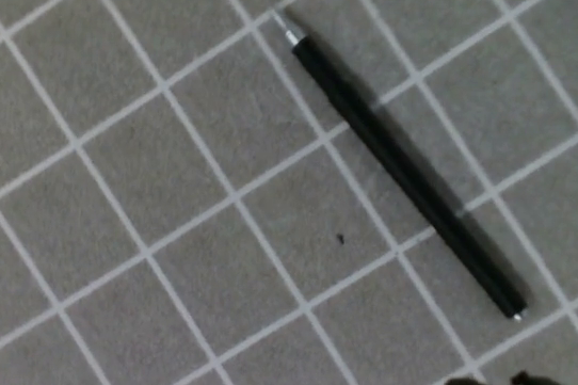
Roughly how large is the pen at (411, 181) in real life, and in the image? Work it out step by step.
Actual size ~ 15.1 cm
Edges: (275, 12), (521, 316)
Size in pixels = sqrt((521 - 275)**2 + (316 - 12)**2) = 391 px
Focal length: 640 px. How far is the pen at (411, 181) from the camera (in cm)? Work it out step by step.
Depth = focal length * actual size / size in pixels = 640 * 15.1 / 391 = 24.7 cm
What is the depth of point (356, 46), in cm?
25.3
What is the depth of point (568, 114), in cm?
25.4
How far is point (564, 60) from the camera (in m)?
0.254
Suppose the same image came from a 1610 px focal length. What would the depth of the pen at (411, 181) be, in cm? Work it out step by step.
Depth = focal length * actual size / size in pixels = 1610 * 15.1 / 391 = 62.2 cm
